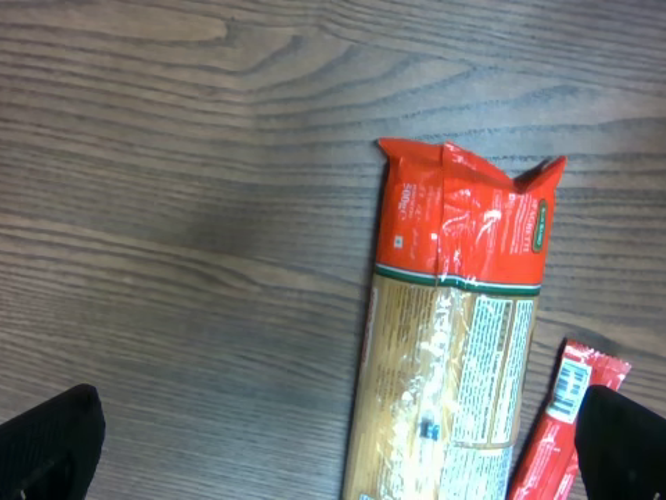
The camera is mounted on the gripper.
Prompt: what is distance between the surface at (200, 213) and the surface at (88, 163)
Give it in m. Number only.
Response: 0.067

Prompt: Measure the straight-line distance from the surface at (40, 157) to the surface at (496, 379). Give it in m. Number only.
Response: 0.265

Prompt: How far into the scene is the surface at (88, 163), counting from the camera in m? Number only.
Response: 0.244

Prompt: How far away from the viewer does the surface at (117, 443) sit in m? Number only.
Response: 0.262

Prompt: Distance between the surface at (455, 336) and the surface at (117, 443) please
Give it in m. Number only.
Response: 0.205

